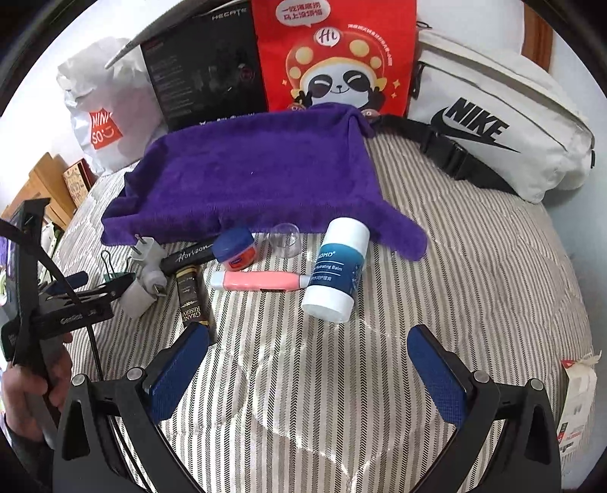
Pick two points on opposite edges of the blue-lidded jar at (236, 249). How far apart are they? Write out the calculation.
Actual size ≈ 3.5 cm
Edge pixels: (214, 258), (254, 242)
Size in the image = √((254 − 214)² + (258 − 242)²) = 43 px
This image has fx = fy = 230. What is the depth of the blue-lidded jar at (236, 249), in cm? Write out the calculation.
Depth = focal length × actual size / size in the image = 230 × 3.5 / 43 = 18.7 cm
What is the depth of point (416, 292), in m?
0.18
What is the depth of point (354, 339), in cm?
16.3
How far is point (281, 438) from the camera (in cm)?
12.4
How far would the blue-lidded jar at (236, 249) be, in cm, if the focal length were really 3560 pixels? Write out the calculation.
Depth = focal length × actual size / size in the image = 3560 × 3.5 / 43 = 289.8 cm
